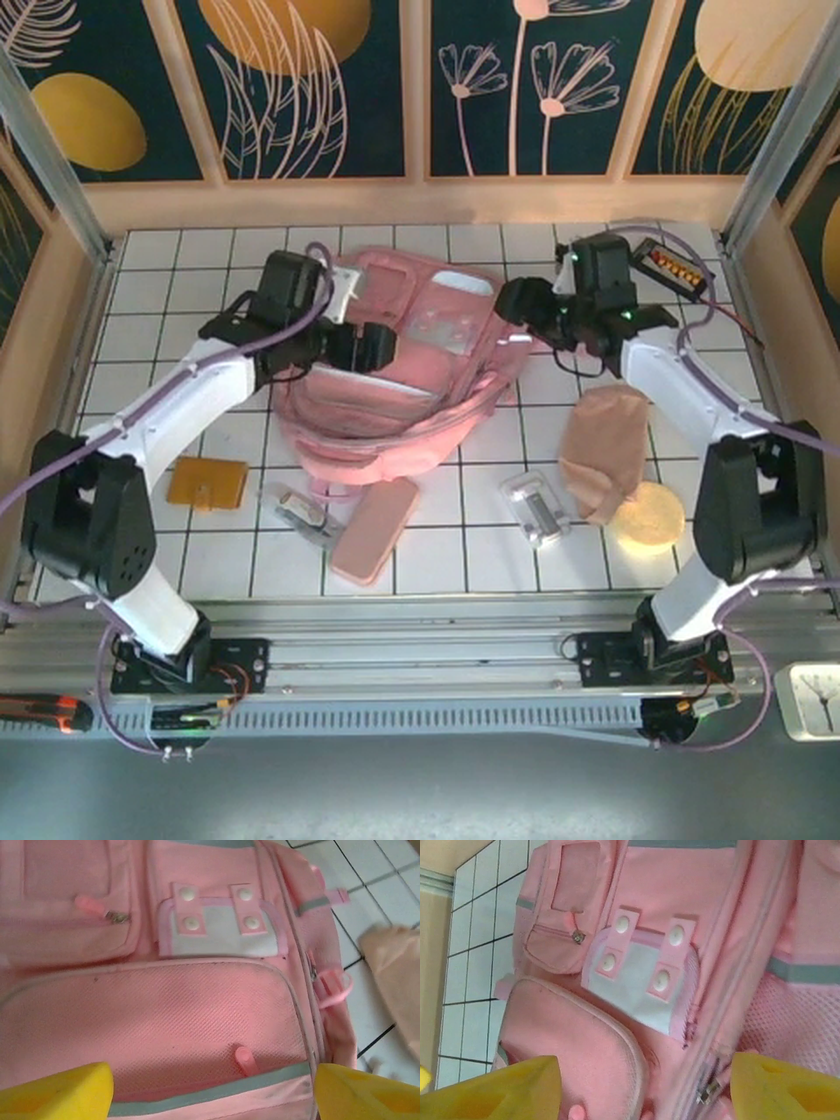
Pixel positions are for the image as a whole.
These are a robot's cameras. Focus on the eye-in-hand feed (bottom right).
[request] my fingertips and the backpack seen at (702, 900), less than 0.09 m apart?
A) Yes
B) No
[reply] B) No
